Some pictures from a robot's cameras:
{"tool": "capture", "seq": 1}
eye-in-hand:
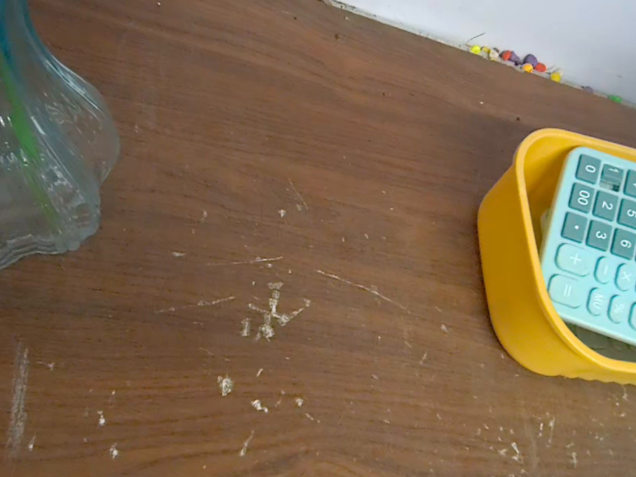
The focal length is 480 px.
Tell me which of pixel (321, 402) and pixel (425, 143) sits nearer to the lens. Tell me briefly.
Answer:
Pixel (321, 402) is closer.
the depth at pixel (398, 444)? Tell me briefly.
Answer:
Pixel (398, 444) sits about 29.1 centimetres away.
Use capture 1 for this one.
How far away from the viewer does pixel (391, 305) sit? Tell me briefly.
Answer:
The camera is 33.1 centimetres from pixel (391, 305).
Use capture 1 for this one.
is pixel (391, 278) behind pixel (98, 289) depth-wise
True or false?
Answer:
true
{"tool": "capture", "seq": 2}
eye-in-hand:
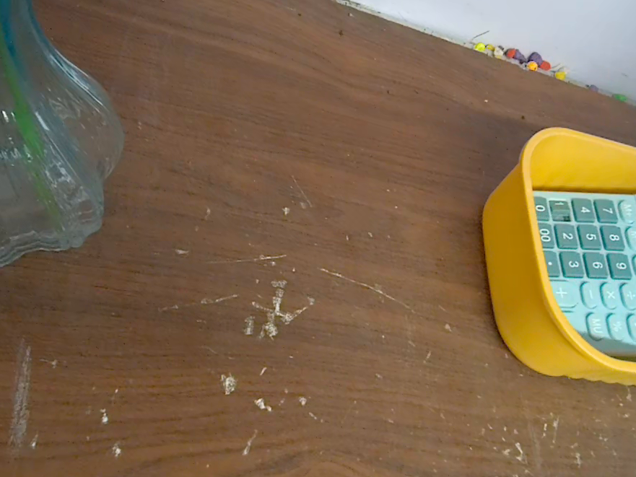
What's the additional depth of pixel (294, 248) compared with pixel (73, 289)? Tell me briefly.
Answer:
5.7 centimetres more distance.
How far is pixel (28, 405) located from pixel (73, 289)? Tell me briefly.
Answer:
Approximately 6.1 centimetres.
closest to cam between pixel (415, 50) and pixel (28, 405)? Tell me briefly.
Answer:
Pixel (28, 405) is closer.
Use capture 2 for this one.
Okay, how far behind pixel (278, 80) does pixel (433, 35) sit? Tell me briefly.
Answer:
I'd say 8.6 centimetres.
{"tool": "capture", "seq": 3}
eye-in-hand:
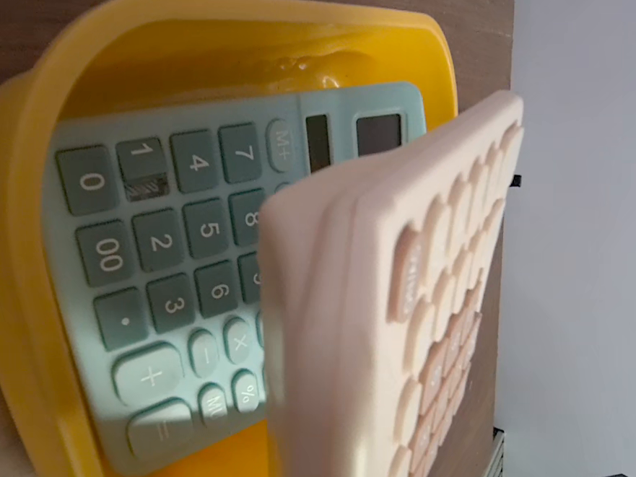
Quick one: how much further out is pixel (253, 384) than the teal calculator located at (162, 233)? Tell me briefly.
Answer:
3.0 centimetres farther.
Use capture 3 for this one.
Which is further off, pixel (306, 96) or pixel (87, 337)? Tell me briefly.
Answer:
Farther: pixel (306, 96)
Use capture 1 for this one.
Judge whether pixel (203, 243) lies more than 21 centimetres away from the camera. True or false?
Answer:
true
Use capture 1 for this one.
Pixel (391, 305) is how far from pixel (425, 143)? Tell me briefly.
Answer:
Close to 14.2 centimetres.
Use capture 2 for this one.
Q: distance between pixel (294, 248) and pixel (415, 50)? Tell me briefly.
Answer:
Looks like 22.8 centimetres.
